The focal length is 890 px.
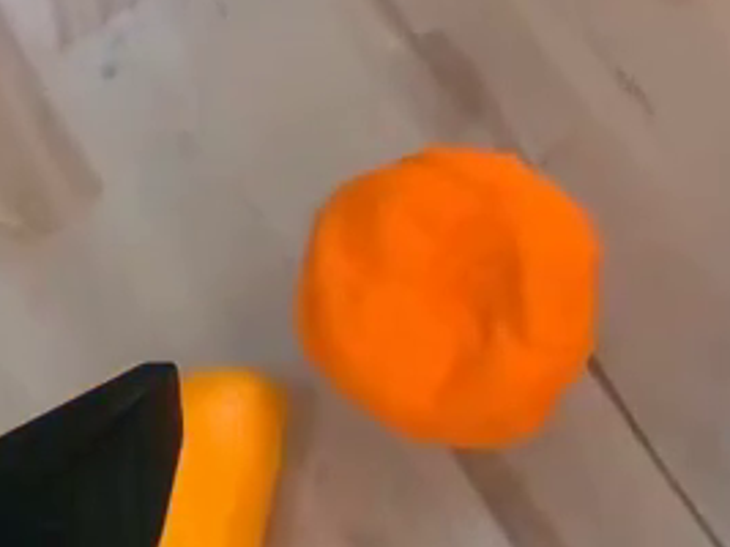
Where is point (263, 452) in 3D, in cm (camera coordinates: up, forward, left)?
(-4.4, 22.3, 2.5)

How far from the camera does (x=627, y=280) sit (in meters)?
0.241

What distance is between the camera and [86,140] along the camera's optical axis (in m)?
0.278

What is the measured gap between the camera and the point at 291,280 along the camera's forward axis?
259mm

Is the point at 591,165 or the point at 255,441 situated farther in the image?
the point at 591,165

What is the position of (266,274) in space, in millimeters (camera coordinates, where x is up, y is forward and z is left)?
(0, 260, 28)

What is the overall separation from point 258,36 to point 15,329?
11.5cm

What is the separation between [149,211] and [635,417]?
5.99 inches

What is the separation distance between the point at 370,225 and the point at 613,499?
0.100 m

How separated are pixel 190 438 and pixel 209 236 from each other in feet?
0.228

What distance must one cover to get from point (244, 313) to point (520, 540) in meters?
0.099

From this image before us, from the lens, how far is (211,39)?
276 mm

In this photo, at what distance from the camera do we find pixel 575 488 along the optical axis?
0.235 m

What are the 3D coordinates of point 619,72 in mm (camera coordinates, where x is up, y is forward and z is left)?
(57, 250, -73)

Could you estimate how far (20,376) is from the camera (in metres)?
0.269

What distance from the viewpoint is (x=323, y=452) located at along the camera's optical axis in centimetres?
24.9

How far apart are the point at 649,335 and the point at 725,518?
0.051m

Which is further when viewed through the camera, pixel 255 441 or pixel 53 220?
pixel 53 220

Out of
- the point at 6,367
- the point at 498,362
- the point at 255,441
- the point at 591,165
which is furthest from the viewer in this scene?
the point at 6,367

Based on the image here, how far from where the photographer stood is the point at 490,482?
0.239 metres

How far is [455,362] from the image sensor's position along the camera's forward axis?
0.194m

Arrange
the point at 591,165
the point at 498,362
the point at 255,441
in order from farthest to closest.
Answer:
1. the point at 591,165
2. the point at 255,441
3. the point at 498,362

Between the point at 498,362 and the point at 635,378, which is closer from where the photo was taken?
the point at 498,362
